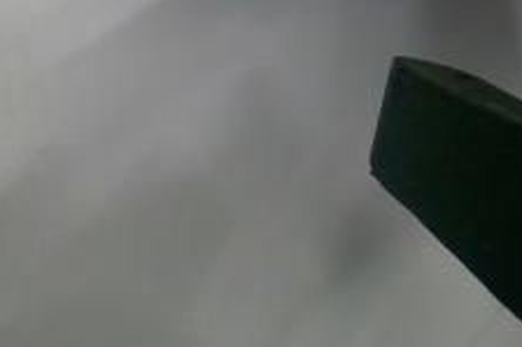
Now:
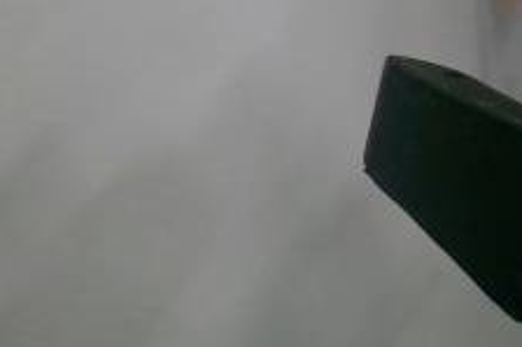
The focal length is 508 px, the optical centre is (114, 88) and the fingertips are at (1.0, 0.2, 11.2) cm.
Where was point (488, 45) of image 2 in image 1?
out of view
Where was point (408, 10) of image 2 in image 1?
[452, 29]
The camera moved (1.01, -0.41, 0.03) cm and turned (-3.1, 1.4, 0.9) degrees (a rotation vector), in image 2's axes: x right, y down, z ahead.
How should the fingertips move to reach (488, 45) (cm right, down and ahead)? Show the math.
Same point in image 1: out of view, so can't triangulate
Estimated depth ≈ 15.7 cm
Right of the camera ≈ 11.7 cm
Down from the camera ≈ -1.4 cm
Offset = (right, down, depth) − fingertips = (11.7, -1.4, 15.7) − (1.0, 0.2, 11.2) = (10.7, -1.6, 4.5) cm
Is that point where the fingertips would close? no
